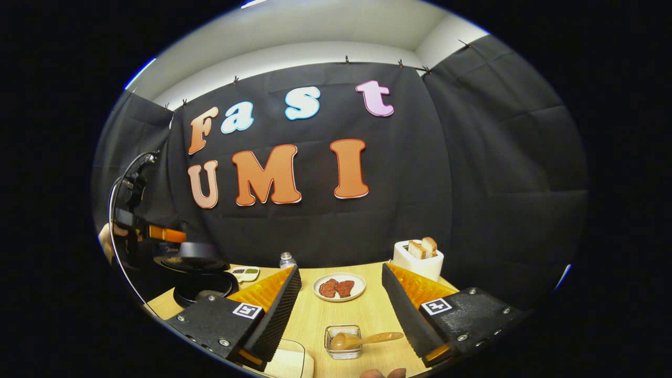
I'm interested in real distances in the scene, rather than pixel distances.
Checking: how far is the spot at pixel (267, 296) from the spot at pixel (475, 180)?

About 94.0 cm, straight-line.

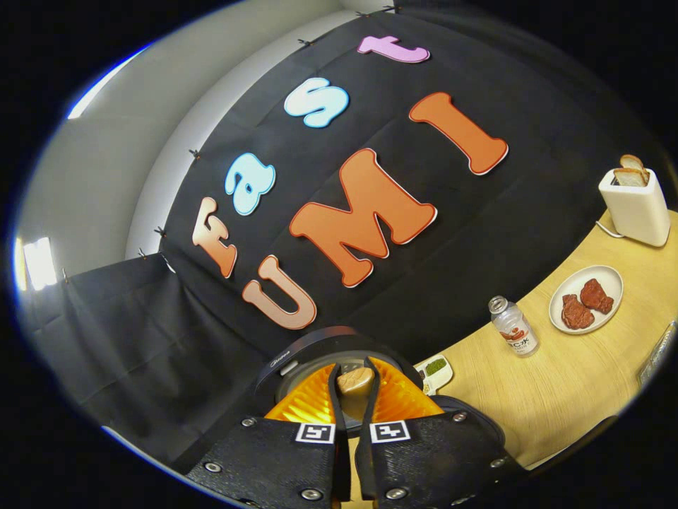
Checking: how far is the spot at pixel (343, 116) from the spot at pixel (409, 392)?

About 71.3 cm, straight-line.

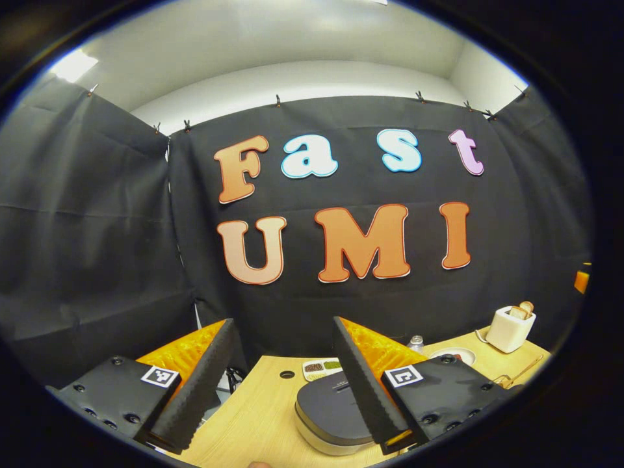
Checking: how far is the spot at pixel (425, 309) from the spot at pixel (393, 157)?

About 71.8 cm, straight-line.

